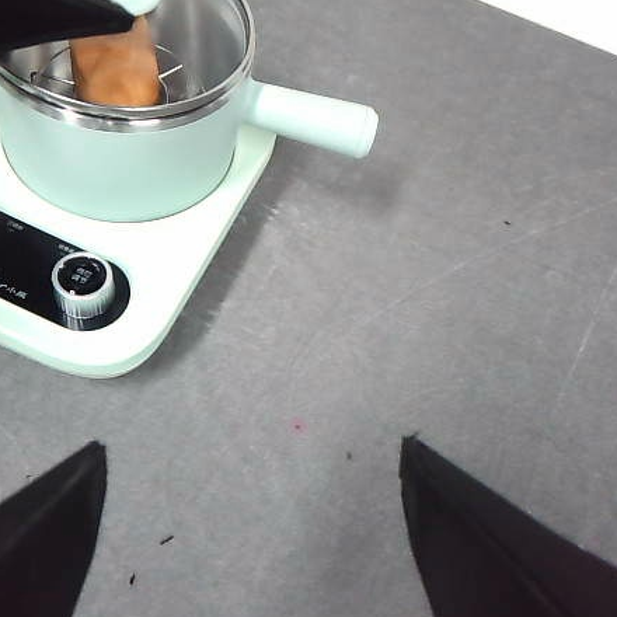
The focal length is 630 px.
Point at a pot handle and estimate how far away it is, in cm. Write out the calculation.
Pixel: (330, 122)
Edges: (248, 103), (375, 135)
Apparent span = sqrt((375 - 248)^2 + (135 - 103)^2) = 131 px
Real span ≈ 7.9 cm
Depth = focal length * real span / apparent span = 630 * 7.9 / 131 = 38.0 cm
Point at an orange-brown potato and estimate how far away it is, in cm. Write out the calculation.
Pixel: (115, 66)
Edges: (72, 71), (156, 59)
Apparent span = sqrt((156 - 72)^2 + (71 - 59)^2) = 85 px
Real span ≈ 4.8 cm
Depth = focal length * real span / apparent span = 630 * 4.8 / 85 = 35.6 cm
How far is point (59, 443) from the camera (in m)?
0.379
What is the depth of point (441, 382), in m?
0.441
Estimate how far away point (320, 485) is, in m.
0.391
